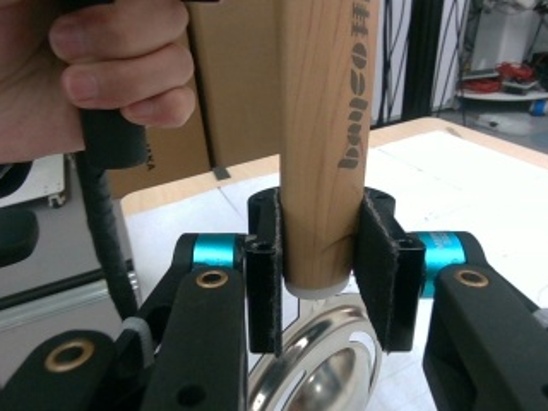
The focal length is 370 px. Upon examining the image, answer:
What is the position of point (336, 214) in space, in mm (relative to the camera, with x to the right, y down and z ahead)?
(15, 2, 92)

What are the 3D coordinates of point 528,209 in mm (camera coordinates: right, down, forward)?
(278, 5, 401)

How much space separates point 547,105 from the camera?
2.527 m

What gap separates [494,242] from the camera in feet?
1.170

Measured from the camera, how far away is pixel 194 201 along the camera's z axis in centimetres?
47.1

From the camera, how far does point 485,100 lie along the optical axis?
277.7 cm

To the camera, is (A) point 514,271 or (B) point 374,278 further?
(A) point 514,271

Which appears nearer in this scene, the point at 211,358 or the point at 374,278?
the point at 211,358

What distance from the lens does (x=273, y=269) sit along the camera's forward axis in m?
0.077

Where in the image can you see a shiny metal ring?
(319, 363)

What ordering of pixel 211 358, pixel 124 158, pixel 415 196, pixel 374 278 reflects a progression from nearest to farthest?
pixel 211 358
pixel 374 278
pixel 124 158
pixel 415 196

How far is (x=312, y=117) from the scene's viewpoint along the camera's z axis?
8.3cm

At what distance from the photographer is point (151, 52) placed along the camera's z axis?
14.8 cm

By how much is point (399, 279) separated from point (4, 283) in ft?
4.652

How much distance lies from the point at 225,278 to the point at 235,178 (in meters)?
0.455

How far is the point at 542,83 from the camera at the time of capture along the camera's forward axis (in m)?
2.641

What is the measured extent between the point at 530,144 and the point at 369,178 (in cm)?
212.1

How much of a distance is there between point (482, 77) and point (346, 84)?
10.318 feet
